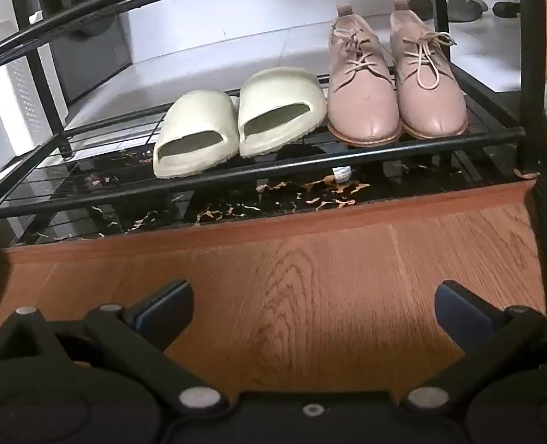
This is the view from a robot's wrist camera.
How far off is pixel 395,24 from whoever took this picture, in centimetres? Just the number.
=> 45.9
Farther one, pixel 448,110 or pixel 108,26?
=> pixel 108,26
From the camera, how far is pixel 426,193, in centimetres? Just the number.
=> 37.8
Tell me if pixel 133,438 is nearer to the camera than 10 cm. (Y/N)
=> Y
